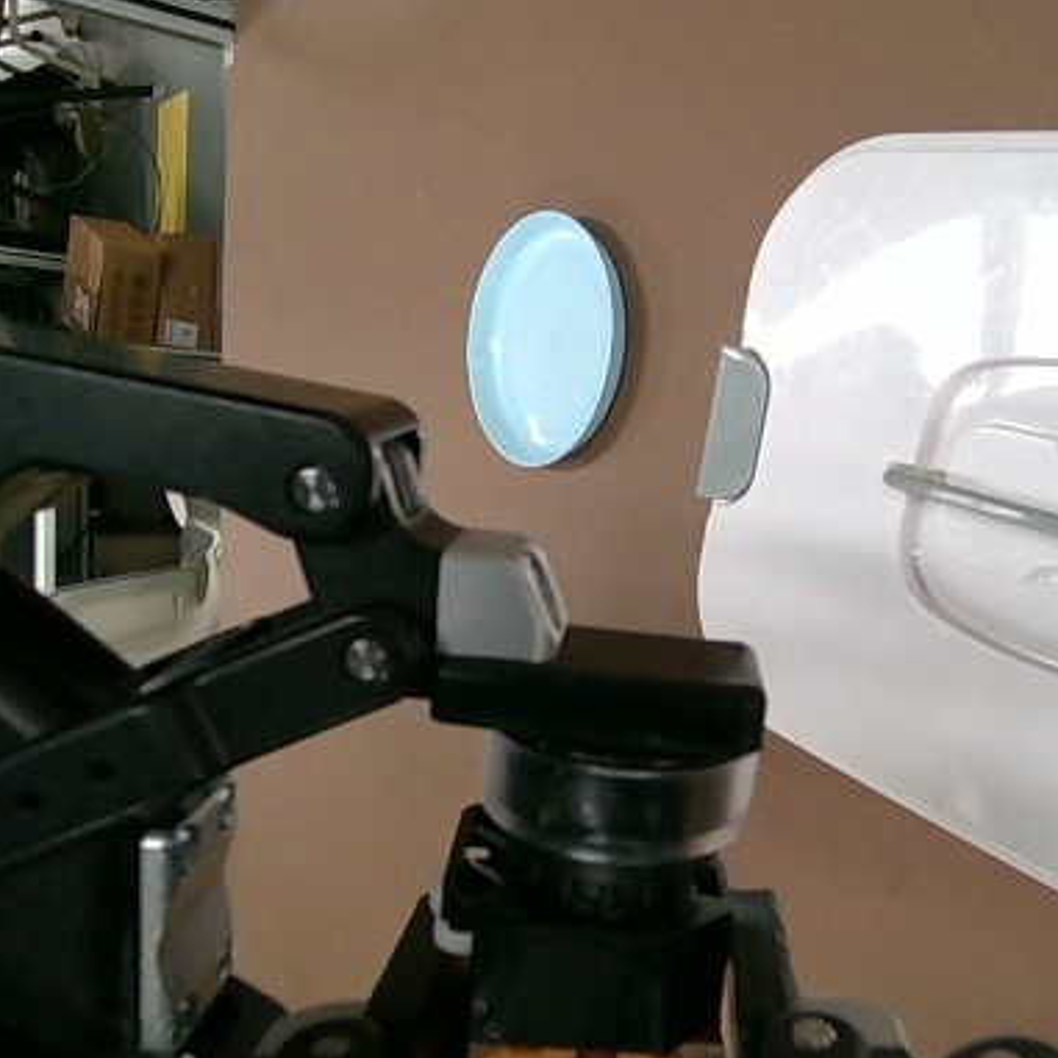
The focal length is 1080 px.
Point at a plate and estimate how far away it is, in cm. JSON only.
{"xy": [545, 317], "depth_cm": 76.8}
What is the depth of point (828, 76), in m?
0.590
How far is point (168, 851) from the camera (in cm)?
12.6
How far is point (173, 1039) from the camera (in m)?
0.132
